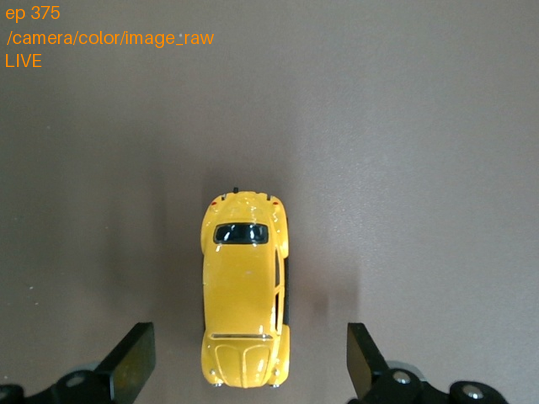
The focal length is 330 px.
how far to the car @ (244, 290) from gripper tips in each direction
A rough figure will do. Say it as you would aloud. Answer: zero inches to the left; one inch up; zero inches back
